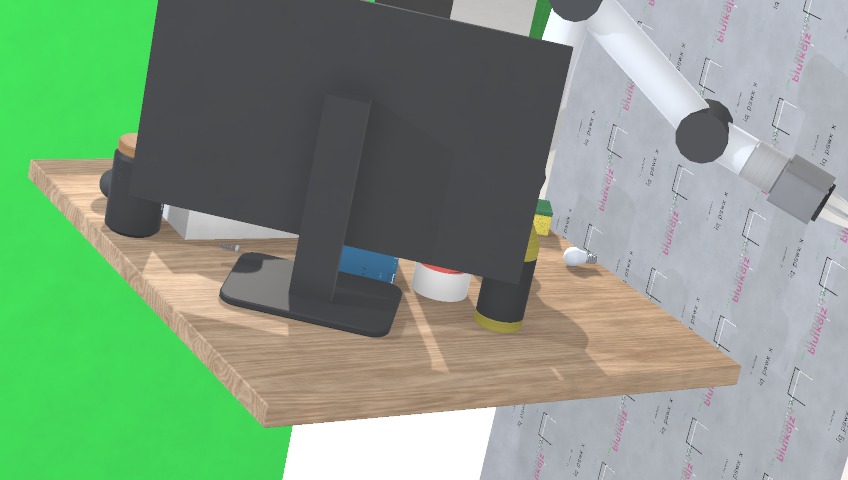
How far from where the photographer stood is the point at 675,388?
262.0cm

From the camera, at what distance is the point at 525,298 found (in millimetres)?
2609

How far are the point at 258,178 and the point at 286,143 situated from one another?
0.197ft

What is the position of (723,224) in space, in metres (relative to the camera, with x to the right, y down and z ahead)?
(0.448, -0.023, 3.021)

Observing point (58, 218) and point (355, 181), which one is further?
point (58, 218)

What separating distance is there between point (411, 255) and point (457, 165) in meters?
0.135

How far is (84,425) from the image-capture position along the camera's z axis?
137.34 inches

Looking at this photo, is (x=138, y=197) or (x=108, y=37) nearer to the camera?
(x=138, y=197)

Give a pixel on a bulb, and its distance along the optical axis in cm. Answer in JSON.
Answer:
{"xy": [579, 257], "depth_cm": 287.3}

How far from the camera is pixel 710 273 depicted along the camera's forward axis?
3049mm

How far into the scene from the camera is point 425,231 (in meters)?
2.545

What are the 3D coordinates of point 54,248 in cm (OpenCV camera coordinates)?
(-60.6, 1.4, 331.4)

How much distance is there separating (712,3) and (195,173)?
0.902m

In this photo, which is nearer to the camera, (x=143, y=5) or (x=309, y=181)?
(x=309, y=181)

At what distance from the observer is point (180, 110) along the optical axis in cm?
253.0

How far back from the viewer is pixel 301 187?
2.545m

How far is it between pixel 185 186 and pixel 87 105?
730 mm

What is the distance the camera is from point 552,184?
3.380 meters
